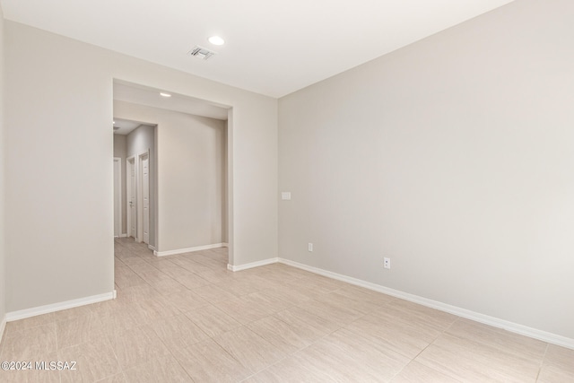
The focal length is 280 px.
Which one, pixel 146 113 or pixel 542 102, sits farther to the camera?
pixel 146 113

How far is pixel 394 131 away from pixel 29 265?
13.1 feet

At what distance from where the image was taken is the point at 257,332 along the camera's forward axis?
2430 millimetres

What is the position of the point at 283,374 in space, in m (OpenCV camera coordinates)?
(-0.02, 1.21, 1.87)

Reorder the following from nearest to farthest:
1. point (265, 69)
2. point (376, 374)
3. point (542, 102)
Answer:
point (376, 374) → point (542, 102) → point (265, 69)

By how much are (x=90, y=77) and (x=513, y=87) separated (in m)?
4.13

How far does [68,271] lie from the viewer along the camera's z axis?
2.93m

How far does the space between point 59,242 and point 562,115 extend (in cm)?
464

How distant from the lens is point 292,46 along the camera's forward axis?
3141 millimetres

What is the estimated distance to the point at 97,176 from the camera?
10.2ft

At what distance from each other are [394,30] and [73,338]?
4008mm

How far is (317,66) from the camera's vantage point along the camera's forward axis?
3.66 meters

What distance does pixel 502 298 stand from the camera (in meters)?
2.49

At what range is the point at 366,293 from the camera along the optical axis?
3342mm

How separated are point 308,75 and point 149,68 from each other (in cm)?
204

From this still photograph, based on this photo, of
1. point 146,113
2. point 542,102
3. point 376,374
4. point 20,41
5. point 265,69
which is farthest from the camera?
point 146,113

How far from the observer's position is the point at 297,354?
6.87ft

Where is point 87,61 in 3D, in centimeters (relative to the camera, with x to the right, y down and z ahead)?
(-215, -140, 305)

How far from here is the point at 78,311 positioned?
9.28 ft

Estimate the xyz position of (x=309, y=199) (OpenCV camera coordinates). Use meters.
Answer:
(0.35, 0.12, 4.31)

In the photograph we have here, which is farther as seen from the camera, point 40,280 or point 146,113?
point 146,113

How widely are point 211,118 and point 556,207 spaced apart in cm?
557
